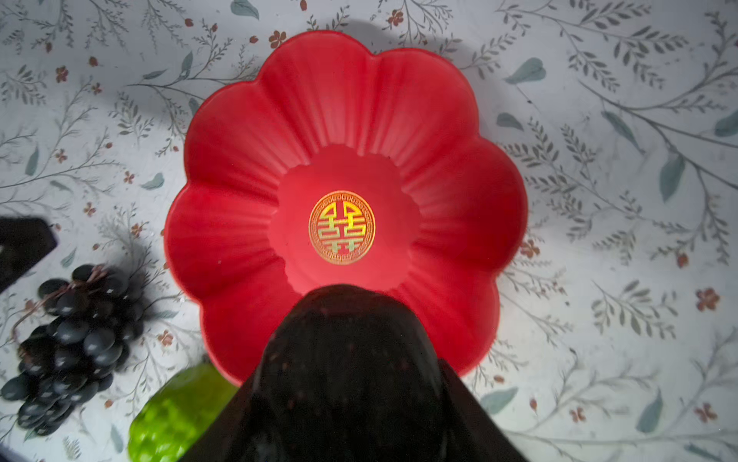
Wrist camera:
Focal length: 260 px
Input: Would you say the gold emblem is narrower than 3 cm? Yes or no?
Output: No
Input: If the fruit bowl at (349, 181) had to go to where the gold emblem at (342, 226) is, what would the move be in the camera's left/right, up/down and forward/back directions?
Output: 0.7 cm left, 3.7 cm down, 0.1 cm forward
